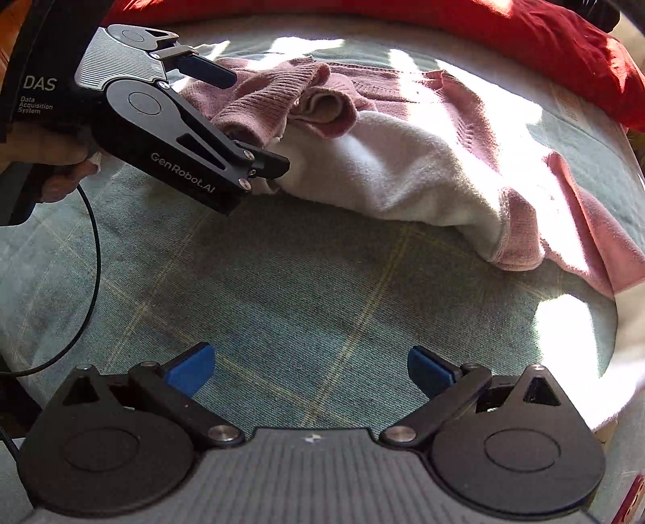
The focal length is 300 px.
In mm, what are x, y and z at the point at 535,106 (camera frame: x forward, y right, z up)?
(327, 359, 276)

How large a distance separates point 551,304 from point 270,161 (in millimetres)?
257

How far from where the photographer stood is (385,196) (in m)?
0.215

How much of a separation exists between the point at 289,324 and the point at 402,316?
0.259 feet

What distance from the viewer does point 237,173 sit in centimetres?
13.2

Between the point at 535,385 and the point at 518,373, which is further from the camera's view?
the point at 518,373

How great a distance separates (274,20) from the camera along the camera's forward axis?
1.546ft

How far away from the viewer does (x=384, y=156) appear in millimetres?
216

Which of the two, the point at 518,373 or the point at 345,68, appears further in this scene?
the point at 345,68

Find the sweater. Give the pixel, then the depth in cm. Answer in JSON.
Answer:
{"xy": [403, 169], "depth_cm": 21.1}

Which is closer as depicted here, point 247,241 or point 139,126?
point 139,126

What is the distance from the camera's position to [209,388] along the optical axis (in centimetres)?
19.1

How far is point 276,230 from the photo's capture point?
23.6 cm

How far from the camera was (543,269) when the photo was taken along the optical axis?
0.722ft

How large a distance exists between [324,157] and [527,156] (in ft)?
0.819

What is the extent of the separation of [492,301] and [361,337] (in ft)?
0.368

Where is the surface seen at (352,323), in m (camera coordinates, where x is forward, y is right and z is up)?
(0.204, 0.027, -0.031)

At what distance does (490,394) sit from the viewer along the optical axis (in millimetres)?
79
